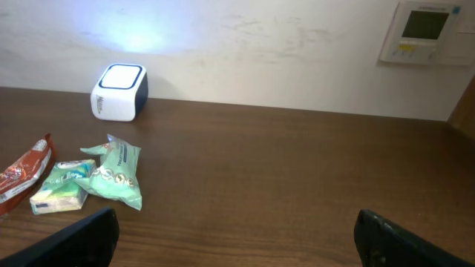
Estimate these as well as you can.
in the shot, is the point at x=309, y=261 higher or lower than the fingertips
lower
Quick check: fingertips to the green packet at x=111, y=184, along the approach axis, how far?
17.0 centimeters
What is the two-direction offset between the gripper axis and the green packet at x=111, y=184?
left: 15.4 centimeters and down: 11.0 centimeters
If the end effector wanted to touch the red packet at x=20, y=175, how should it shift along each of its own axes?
left: 27.7 centimeters, down: 10.6 centimeters and forward: 18.1 centimeters
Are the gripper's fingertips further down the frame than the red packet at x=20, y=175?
yes
